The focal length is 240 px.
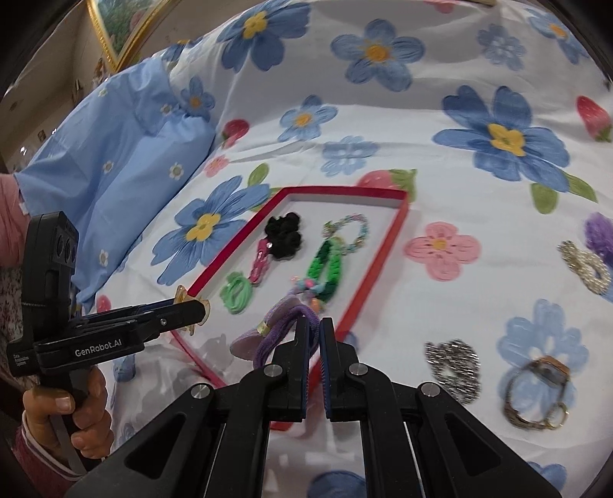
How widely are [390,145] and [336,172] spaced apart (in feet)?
0.362

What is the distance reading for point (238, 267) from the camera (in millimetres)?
318

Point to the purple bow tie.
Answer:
(268, 330)

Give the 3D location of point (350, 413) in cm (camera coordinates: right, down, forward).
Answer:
(1.2, 4.7, 6.3)

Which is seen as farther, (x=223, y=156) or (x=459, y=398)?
(x=223, y=156)

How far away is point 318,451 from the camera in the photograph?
13.5 cm

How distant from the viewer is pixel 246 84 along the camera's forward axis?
1.505ft

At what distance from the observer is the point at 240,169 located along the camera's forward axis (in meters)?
0.507

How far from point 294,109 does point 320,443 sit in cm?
60.6

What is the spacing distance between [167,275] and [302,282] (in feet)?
0.923

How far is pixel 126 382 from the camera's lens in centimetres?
18.9

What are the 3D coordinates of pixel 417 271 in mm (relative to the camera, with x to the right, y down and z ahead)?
(106, 8, 220)

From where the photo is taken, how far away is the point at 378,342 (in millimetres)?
188

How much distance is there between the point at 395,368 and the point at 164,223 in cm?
57.6

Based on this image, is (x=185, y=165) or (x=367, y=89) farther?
(x=185, y=165)

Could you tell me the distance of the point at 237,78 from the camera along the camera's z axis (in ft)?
1.479

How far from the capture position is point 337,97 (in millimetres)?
415

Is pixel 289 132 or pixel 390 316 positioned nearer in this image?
pixel 390 316
